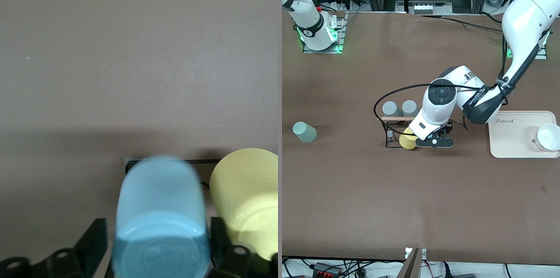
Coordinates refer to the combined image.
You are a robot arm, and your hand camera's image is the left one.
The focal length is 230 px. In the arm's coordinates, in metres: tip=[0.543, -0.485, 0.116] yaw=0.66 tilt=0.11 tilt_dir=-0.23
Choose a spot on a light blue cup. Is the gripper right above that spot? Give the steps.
Light blue cup: pixel (160, 219)
Going straight down, the gripper lands at: (159, 225)
Offset right in the picture ~ 0.001 m
Offset up in the picture ~ 0.024 m
Picture right, in the arm's axes = (cos(yaw), sin(yaw)) = (cos(0.66), sin(0.66)) = (0.790, 0.613)
Picture up, in the arm's axes = (-sin(yaw), cos(yaw)) = (-0.613, 0.790)
Move = offset right * picture right + offset up * picture up = 0.001 * (0.790, 0.613) + 0.024 * (-0.613, 0.790) = (-0.014, 0.020) m
Goal = tip + move = (0.543, -0.485) + (-0.014, 0.020) = (0.529, -0.465) m
Distance to move = sqrt((-0.014)**2 + 0.020**2) = 0.024 m
Lined up (within 0.02 m)? 0.024 >= 0.02, so no
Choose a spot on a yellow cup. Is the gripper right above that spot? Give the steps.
Yellow cup: pixel (265, 202)
Going straight down, the gripper lands at: (159, 225)
Offset right in the picture ~ 0.063 m
Offset up in the picture ~ 0.029 m
Picture right, in the arm's axes = (cos(yaw), sin(yaw)) = (cos(0.66), sin(0.66)) = (0.790, 0.613)
Picture up, in the arm's axes = (-sin(yaw), cos(yaw)) = (-0.613, 0.790)
Move = offset right * picture right + offset up * picture up = 0.063 * (0.790, 0.613) + 0.029 * (-0.613, 0.790) = (0.032, 0.062) m
Goal = tip + move = (0.543, -0.485) + (0.032, 0.062) = (0.575, -0.423) m
Distance to move = sqrt(0.032**2 + 0.062**2) = 0.070 m
Lined up (within 0.02 m)? 0.070 >= 0.02, so no
